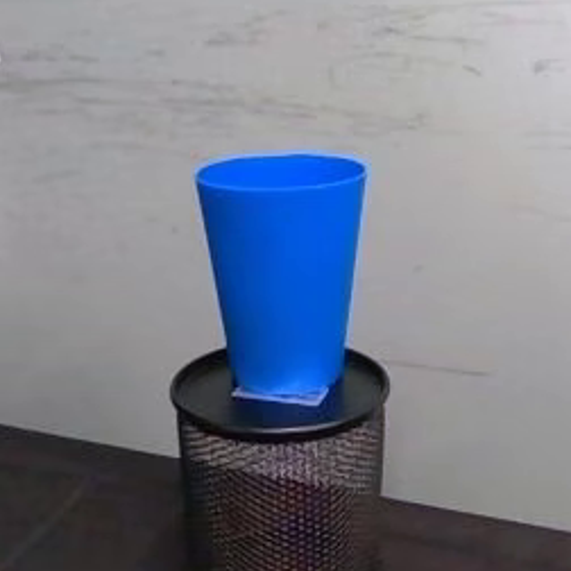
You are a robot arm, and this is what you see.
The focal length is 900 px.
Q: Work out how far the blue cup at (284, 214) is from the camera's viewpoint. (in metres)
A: 0.302 metres
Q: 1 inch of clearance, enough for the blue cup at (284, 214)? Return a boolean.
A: false
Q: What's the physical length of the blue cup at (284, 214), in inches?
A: 3.8 inches
